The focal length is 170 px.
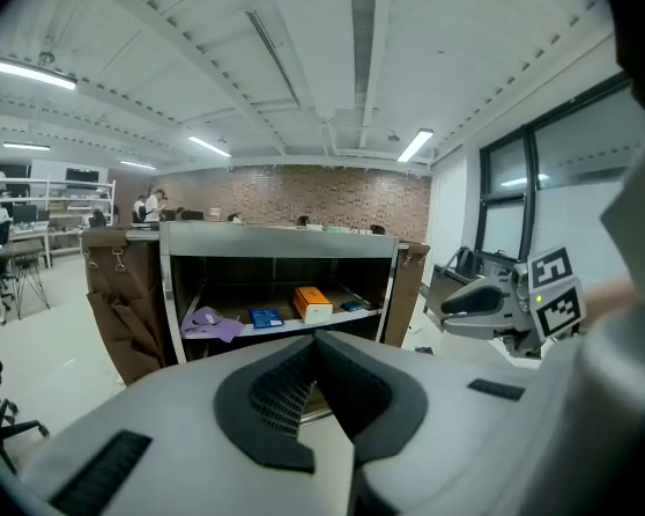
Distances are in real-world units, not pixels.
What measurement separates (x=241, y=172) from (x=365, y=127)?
294.6 cm

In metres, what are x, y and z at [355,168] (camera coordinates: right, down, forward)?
(0.768, -2.031, 3.675)

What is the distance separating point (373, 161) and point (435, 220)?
6.195ft

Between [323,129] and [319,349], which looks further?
[323,129]

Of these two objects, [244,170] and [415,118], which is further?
[244,170]

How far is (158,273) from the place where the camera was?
36.1cm

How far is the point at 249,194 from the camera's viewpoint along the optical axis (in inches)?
146.12

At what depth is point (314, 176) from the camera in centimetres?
371.1

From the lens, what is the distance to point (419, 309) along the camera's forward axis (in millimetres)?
2566

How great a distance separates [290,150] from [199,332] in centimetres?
428.2

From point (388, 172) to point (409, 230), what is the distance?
1.422 meters

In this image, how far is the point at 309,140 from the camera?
3291 millimetres

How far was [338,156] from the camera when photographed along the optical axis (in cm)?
360.5

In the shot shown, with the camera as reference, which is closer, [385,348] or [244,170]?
[385,348]

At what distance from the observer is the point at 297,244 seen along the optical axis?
470 mm

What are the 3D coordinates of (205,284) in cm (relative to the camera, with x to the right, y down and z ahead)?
(-56.4, 13.1, 74.0)

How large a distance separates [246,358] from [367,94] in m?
2.597

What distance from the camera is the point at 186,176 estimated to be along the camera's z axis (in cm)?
357.9

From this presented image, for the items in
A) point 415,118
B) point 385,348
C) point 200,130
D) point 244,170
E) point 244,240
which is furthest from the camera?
point 244,170

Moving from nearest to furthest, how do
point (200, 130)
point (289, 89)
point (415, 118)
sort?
point (289, 89) < point (415, 118) < point (200, 130)

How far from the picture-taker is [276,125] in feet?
8.840

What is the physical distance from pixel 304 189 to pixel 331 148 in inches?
41.58

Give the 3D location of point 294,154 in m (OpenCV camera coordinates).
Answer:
(-0.648, -2.446, 3.702)
